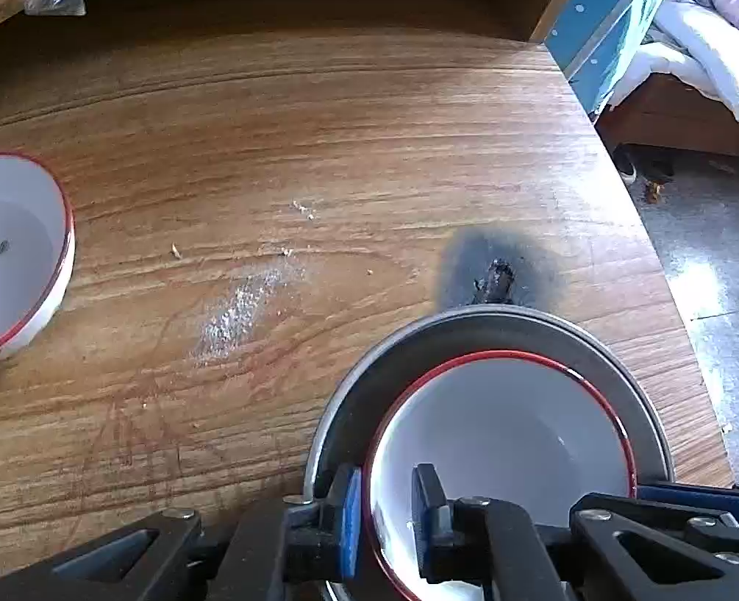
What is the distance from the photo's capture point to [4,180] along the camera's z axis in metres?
0.184

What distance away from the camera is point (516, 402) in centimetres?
15.9

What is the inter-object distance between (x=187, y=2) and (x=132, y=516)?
0.274 metres

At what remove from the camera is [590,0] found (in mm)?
370

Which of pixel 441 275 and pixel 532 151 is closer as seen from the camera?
pixel 441 275

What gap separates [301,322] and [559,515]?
0.118m

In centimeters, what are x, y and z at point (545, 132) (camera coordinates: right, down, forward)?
(9.5, -9.3, 28.1)

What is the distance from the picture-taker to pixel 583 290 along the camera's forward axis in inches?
9.56

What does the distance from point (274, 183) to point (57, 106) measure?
0.126 m

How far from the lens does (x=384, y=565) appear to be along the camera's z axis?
0.420ft

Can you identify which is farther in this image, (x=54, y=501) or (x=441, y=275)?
(x=441, y=275)

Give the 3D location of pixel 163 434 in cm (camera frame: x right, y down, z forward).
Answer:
(-7.5, 4.7, 18.6)

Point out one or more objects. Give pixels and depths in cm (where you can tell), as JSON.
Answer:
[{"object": "grey metal plate", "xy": [628, 388]}, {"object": "wooden worktop", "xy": [309, 149], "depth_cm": 24.7}]

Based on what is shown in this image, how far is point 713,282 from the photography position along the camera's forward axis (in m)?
1.227

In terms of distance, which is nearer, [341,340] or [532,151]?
[341,340]

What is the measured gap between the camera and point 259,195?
0.763 ft

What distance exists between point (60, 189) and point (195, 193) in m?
0.063

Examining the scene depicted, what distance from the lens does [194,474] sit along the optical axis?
0.182 m
